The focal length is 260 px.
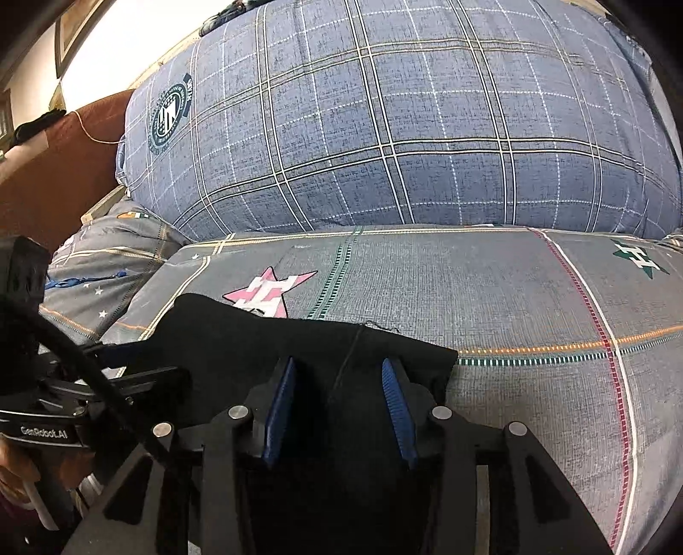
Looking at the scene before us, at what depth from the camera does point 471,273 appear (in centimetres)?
21.3

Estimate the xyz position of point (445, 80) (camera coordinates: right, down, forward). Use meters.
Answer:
(0.138, -0.274, 0.231)

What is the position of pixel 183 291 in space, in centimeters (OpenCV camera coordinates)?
(-21.2, -0.4, 31.9)

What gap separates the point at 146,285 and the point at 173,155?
0.834 feet

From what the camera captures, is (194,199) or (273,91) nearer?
(273,91)

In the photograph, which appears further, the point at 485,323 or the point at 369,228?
the point at 369,228

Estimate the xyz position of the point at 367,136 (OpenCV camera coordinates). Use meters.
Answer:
(0.039, -0.205, 0.296)

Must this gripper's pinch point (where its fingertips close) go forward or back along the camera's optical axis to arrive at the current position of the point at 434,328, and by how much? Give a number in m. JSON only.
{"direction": "forward", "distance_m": 0.048}

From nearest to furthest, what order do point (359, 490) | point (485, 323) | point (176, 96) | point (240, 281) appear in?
1. point (359, 490)
2. point (485, 323)
3. point (240, 281)
4. point (176, 96)

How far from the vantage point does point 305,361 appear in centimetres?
12.5

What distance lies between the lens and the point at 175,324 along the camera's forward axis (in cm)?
16.7

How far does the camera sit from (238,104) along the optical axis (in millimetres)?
316

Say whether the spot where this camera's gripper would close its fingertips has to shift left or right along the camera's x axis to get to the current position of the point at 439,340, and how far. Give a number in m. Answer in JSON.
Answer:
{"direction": "right", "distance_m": 0.068}

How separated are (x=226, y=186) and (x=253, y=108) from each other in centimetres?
13.7

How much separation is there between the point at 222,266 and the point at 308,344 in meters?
0.266

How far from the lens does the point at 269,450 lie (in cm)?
6.3

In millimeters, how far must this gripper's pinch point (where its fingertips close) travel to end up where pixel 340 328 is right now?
19

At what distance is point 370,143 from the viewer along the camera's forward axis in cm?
30.0

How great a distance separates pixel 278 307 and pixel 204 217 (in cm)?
31.1

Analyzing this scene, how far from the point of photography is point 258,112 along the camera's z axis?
1.035 feet

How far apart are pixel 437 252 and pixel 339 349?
17.5 cm

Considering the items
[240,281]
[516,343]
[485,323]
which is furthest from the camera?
[240,281]

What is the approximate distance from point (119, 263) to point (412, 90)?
558mm

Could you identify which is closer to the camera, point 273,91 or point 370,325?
point 370,325

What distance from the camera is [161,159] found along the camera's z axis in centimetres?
39.3

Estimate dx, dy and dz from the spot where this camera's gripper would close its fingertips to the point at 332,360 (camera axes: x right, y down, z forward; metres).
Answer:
(-0.003, -0.005, -0.007)

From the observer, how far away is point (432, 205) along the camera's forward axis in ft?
1.080
